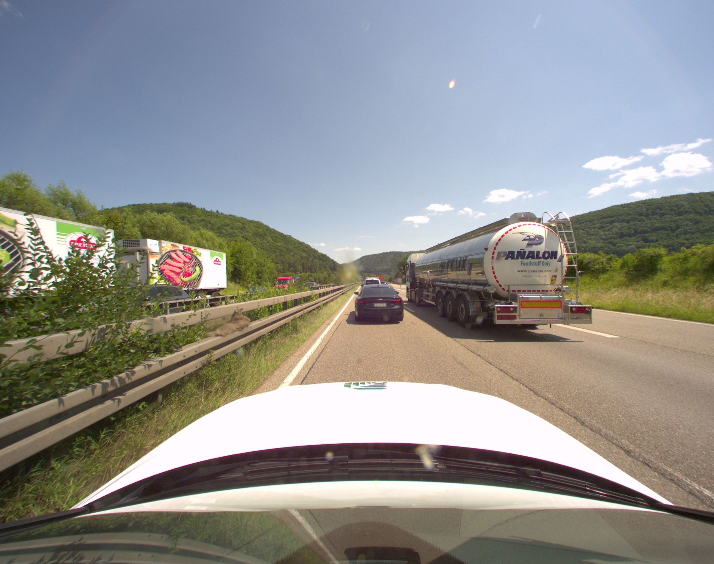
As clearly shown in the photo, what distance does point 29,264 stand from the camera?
28.0 ft

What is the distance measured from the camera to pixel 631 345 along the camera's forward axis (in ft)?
19.9

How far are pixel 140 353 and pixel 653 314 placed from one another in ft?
57.7

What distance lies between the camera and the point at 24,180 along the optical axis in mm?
2057

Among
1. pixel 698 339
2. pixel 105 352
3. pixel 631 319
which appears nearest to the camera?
pixel 105 352

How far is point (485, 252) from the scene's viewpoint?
7550 mm

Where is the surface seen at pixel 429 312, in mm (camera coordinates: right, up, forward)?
(3252, -1533, 12970)

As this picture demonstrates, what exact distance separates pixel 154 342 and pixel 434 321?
28.3 ft

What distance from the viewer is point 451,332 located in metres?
7.84

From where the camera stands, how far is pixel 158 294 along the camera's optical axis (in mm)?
3220

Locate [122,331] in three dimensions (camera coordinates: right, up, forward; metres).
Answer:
(-2.26, -0.48, 2.52)

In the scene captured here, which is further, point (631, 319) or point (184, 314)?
point (631, 319)

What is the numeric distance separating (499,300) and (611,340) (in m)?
2.85

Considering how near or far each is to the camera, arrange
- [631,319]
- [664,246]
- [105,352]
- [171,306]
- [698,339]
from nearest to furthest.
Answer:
[105,352] < [171,306] < [698,339] < [631,319] < [664,246]

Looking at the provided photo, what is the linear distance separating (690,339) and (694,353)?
81.1 inches

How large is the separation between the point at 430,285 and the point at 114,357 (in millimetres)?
15364

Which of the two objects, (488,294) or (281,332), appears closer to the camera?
(281,332)

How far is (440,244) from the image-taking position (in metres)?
14.2

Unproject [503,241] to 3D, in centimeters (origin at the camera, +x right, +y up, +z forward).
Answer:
(365, 101, 691)

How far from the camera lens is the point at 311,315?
31.8 ft

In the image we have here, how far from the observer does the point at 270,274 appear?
71.5m

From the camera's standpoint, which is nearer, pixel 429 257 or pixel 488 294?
pixel 488 294

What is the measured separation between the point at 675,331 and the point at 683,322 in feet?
9.93
